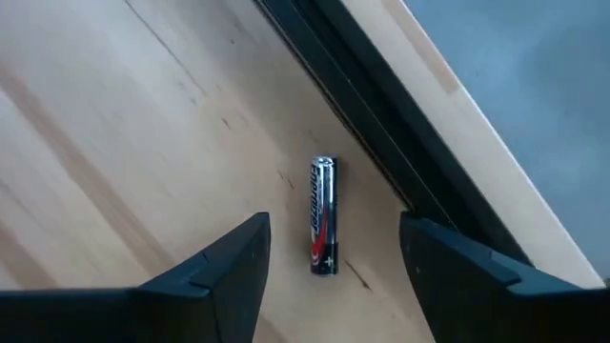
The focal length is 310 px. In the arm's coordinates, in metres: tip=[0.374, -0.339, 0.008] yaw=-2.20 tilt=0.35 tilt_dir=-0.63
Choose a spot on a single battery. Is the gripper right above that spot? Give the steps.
Single battery: pixel (322, 216)
Where the gripper would land: (339, 222)
Error right in the image ≈ -0.007 m
Error up in the image ≈ 0.002 m
Image right, in the arm's axes = (cos(yaw), sin(yaw)) = (cos(-2.20), sin(-2.20)) = (-0.589, -0.808)
Image up, in the arm's axes = (-sin(yaw), cos(yaw)) = (0.808, -0.589)
Move = error right × image right + error up × image up = -0.007 × (-0.589, -0.808) + 0.002 × (0.808, -0.589) = (0.006, 0.004) m
Goal = tip + move = (0.374, -0.339) + (0.006, 0.004) = (0.380, -0.335) m
Length of the move = √(0.006² + 0.004²) = 0.007 m
Lined up (within 0.02 m)? 0.007 < 0.02, so yes
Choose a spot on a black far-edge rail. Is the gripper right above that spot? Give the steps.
Black far-edge rail: pixel (367, 113)
Where the gripper would land: (339, 222)
Error right in the image ≈ 0.009 m
Error up in the image ≈ 0.039 m
Image right, in the arm's axes = (cos(yaw), sin(yaw)) = (cos(-2.20), sin(-2.20)) = (-0.589, -0.808)
Image up, in the arm's axes = (-sin(yaw), cos(yaw)) = (0.808, -0.589)
Move = error right × image right + error up × image up = 0.009 × (-0.589, -0.808) + 0.039 × (0.808, -0.589) = (0.026, -0.030) m
Goal = tip + move = (0.374, -0.339) + (0.026, -0.030) = (0.400, -0.369) m
Length of the move = √(0.026² + (-0.030)²) = 0.040 m
Lined up (within 0.02 m)? 0.040 ≥ 0.02, so no
